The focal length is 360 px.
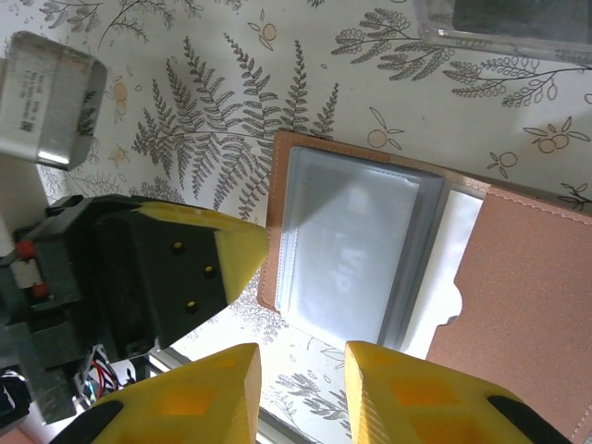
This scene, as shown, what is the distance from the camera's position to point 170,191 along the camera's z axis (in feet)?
0.794

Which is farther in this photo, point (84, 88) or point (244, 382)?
point (84, 88)

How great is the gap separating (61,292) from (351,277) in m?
0.115

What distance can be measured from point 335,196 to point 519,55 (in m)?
0.086

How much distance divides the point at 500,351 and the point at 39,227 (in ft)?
0.601

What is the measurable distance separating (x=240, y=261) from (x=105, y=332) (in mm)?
62

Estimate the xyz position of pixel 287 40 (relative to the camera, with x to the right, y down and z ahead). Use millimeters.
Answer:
(-5, -85, 168)

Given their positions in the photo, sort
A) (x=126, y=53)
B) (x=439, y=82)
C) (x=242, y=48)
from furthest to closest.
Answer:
(x=126, y=53) → (x=242, y=48) → (x=439, y=82)

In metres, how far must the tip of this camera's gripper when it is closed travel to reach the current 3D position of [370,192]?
0.082

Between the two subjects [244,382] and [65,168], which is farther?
[65,168]

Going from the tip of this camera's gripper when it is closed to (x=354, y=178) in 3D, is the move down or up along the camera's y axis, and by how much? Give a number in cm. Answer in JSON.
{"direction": "up", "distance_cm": 5.4}

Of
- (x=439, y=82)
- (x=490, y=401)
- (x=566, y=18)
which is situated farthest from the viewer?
(x=439, y=82)

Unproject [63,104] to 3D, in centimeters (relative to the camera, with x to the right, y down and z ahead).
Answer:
(-8.1, -4.0, 12.3)

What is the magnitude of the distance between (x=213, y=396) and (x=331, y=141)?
128 mm

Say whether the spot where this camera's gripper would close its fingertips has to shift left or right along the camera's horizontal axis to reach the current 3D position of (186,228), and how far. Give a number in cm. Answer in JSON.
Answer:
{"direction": "left", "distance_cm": 4.7}

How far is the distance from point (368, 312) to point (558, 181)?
93 millimetres

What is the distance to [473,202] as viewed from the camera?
0.136 meters

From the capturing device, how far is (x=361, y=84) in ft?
0.513

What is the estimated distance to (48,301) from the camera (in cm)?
11.8

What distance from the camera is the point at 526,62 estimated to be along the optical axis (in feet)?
0.408

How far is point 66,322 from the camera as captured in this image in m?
0.118

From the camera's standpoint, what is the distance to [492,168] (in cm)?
13.9

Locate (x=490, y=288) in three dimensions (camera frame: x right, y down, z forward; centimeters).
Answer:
(7.4, 2.6, 13.8)

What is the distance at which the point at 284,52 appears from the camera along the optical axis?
171 mm

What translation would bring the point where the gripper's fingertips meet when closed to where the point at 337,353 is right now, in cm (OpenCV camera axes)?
(2.1, 4.1, 11.5)

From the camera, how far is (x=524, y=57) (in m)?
0.124

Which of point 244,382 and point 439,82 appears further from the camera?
point 439,82
